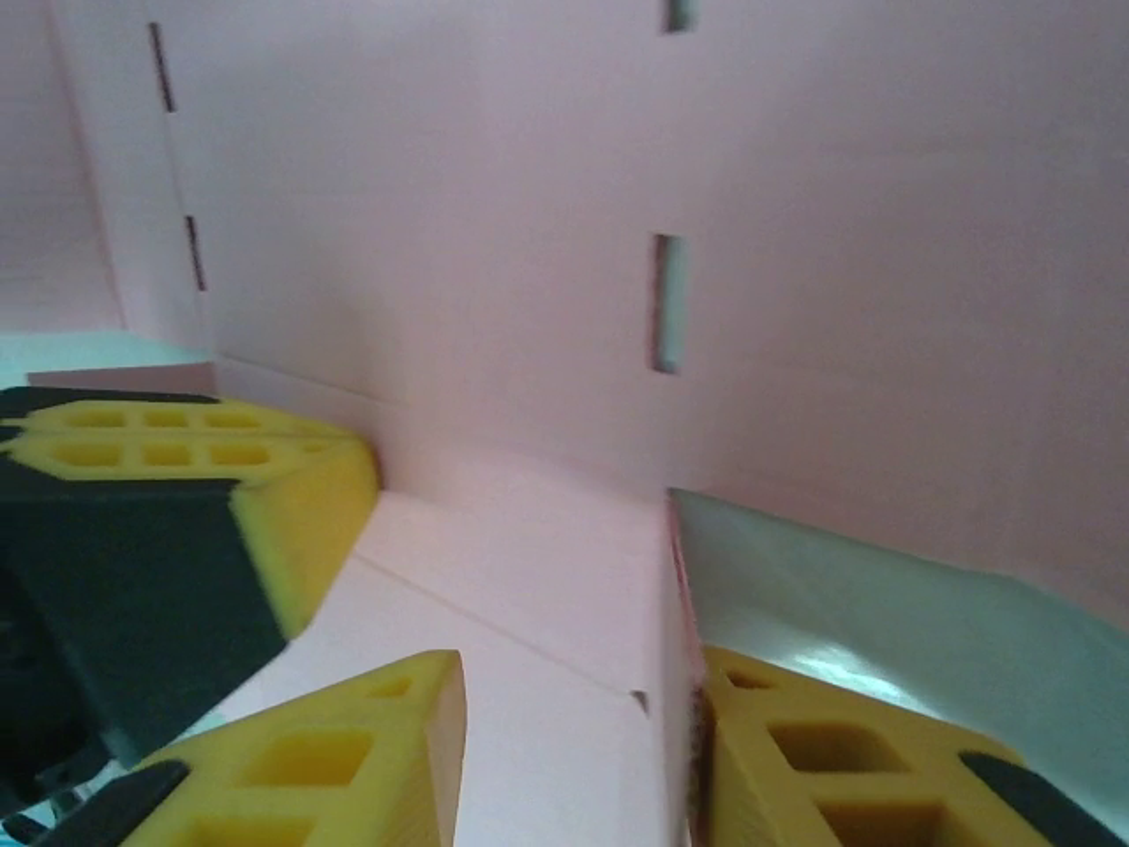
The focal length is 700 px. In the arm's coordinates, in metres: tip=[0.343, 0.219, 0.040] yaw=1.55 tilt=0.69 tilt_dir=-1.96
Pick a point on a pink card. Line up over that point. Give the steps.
Pink card: at (514, 584)
Where the gripper would land: (664, 611)
Offset right in the picture ~ -0.036 m
Offset up in the picture ~ -0.006 m, ignoring height (the point only appears above the landing spot because of the viewpoint)
Picture right, in the arm's axes = (cos(yaw), sin(yaw)) = (cos(1.55), sin(1.55)) = (0.021, 1.000)
Picture up, in the arm's axes = (-sin(yaw), cos(yaw)) = (-1.000, 0.021)
Move = offset right * picture right + offset up * picture up = -0.036 * (0.021, 1.000) + (-0.006) * (-1.000, 0.021) = (0.005, -0.036) m
Goal = tip + move = (0.343, 0.219) + (0.005, -0.036) = (0.348, 0.183) m
Length of the move = sqrt(0.005**2 + (-0.036)**2) = 0.036 m
Lined up to begin with (within 0.02 m)? 0.036 >= 0.02, so no
